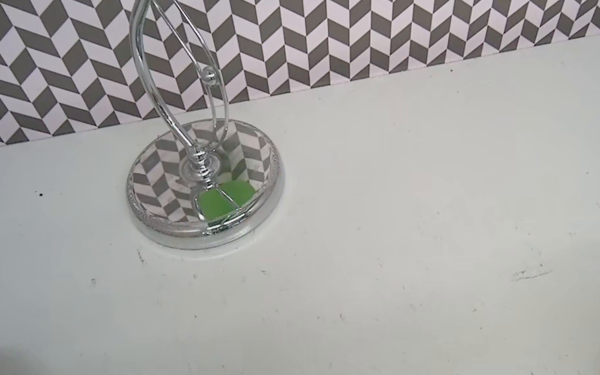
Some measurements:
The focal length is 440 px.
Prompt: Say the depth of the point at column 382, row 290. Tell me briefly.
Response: Approximately 14 in.

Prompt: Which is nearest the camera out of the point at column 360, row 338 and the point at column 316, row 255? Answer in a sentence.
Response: The point at column 360, row 338 is closest.

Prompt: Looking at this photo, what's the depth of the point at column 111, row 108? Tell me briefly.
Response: 21 in, roughly.

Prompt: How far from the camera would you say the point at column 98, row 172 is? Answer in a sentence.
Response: I'd estimate 19 in.

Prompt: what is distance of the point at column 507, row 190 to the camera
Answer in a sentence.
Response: I'd estimate 16 in.

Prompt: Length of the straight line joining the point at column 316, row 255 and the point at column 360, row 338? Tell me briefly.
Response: Best guess: 3 in.

